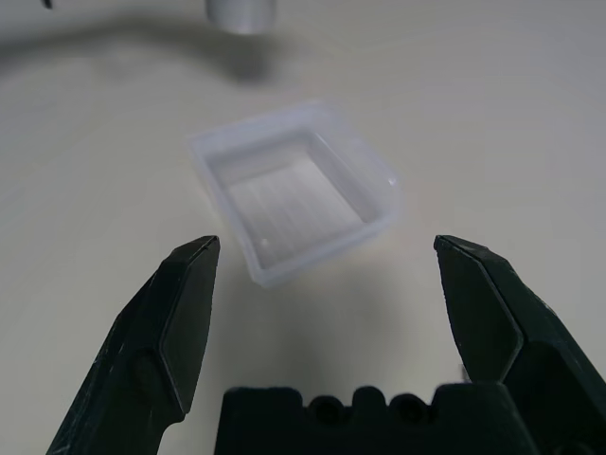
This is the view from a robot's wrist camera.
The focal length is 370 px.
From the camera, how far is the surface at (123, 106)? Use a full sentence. Along the camera's viewing axis, the surface at (123, 106) is 34.5 cm out.
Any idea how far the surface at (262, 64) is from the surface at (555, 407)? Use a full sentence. Going straight from the surface at (262, 64) to the surface at (555, 407) covers 39.1 cm.
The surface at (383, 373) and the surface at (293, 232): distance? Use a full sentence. The surface at (293, 232) lies at a distance from the surface at (383, 373) of about 10.0 cm.
